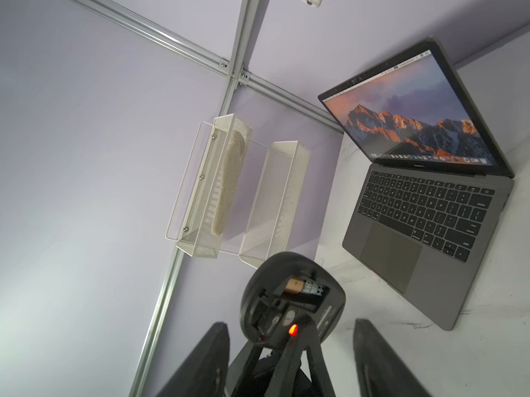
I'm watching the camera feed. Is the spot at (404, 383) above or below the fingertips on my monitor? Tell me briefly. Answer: In the image, the spot at (404, 383) is below the fingertips.
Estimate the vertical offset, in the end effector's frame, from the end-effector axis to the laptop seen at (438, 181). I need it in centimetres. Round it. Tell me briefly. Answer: Move 6cm down.
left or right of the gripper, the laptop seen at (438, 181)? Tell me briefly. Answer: Should be right.
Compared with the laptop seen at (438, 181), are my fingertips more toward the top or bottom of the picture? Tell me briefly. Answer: The fingertips are closer to the bottom edge than the laptop seen at (438, 181).
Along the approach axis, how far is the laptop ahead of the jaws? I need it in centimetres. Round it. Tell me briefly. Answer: 31cm ahead.
